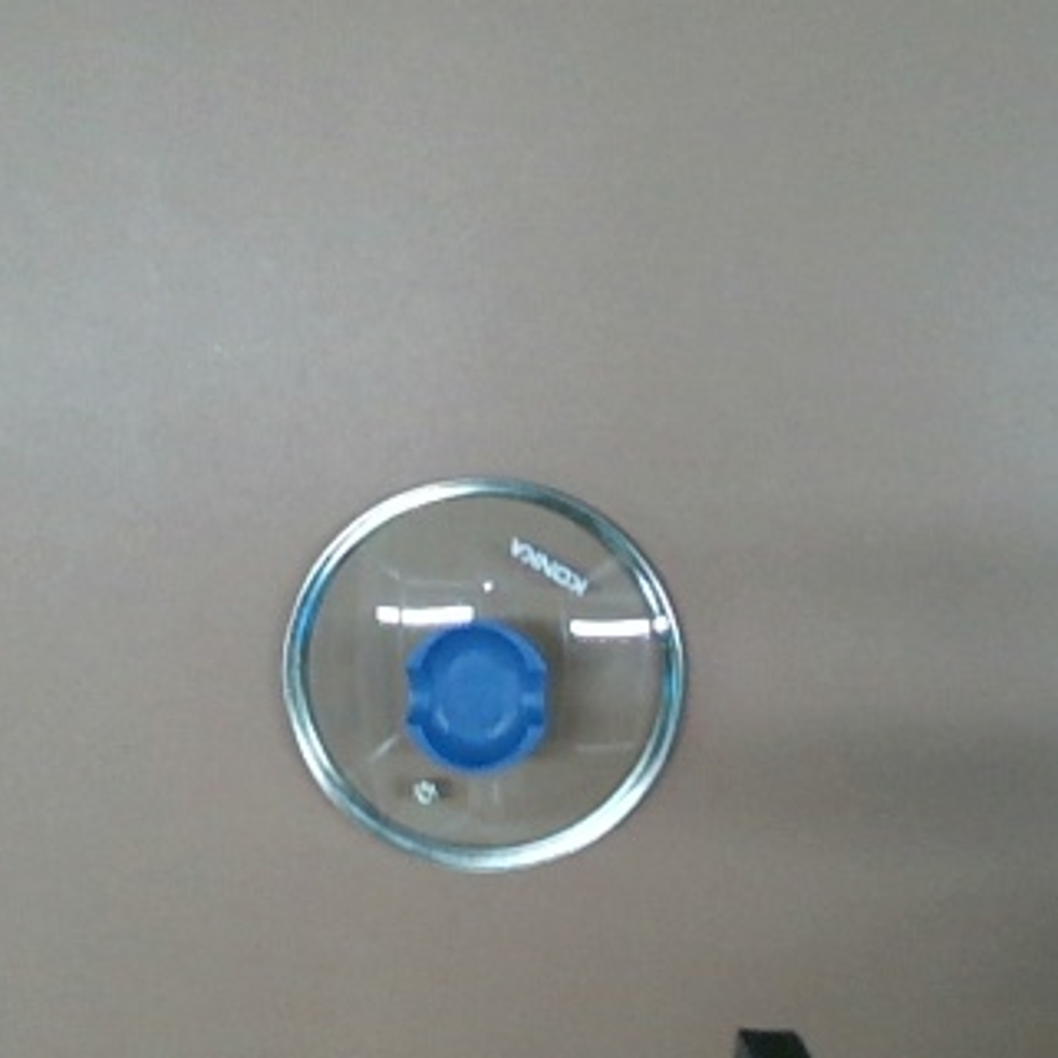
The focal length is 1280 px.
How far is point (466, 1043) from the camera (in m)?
0.582
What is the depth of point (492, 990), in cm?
57.8
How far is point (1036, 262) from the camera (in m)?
0.516
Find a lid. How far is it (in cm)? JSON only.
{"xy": [486, 674], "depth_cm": 50.3}
